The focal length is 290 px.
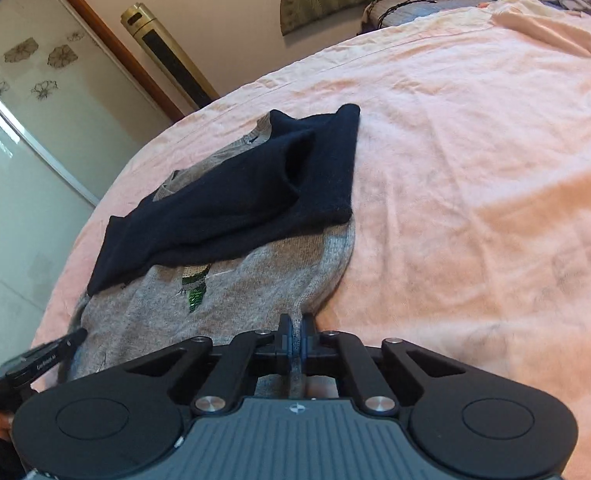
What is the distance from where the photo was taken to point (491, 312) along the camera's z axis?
0.331ft

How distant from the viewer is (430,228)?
0.470 ft

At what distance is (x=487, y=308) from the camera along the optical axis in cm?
10.3

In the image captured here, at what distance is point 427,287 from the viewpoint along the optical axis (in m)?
0.13

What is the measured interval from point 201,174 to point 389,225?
0.26 metres

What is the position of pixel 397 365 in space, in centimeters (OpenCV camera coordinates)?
(2.9, 3.6, 7.4)

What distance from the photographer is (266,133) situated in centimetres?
32.5

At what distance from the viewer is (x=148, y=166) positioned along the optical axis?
54.7 cm

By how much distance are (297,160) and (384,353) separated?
0.18 meters

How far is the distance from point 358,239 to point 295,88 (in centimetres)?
31.2

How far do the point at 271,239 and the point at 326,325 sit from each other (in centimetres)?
7.5

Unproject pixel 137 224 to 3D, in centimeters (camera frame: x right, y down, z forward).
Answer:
(-19.4, -2.1, 31.7)

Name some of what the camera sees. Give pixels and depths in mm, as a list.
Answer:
- grey sweater [242,294]: 182 mm

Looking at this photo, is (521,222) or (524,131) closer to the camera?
(521,222)

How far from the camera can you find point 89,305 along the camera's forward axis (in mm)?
297

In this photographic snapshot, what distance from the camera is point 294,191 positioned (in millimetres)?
204

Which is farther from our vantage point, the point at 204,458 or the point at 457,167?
the point at 457,167

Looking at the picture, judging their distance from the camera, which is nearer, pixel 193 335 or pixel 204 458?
pixel 204 458
